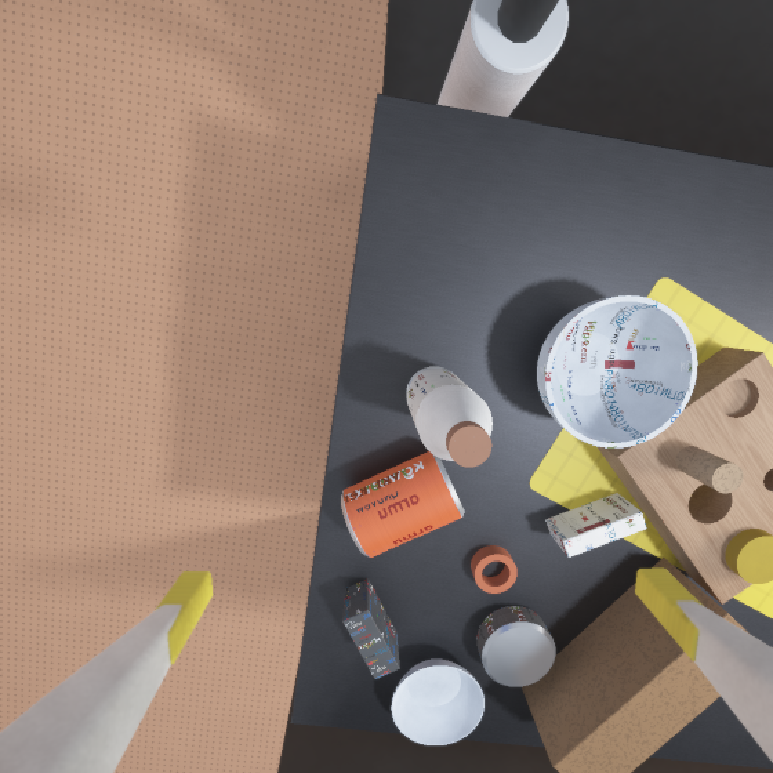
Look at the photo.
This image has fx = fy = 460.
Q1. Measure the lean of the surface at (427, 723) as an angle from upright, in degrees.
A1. 34°

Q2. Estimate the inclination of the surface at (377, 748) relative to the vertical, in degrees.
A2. 0°

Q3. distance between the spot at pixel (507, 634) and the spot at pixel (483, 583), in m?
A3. 0.061 meters

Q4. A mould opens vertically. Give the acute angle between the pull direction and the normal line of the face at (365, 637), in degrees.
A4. 0°

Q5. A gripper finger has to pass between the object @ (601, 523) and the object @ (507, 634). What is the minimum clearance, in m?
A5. 0.095 meters

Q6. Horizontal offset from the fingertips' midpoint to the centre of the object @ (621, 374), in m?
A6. 0.219 meters

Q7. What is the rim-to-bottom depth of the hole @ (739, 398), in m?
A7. 0.010 meters

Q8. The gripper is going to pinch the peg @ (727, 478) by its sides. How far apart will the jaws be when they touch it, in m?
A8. 0.029 meters

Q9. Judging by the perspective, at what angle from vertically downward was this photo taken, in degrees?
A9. 11°

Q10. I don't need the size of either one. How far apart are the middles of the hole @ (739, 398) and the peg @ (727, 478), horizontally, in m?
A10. 0.076 meters

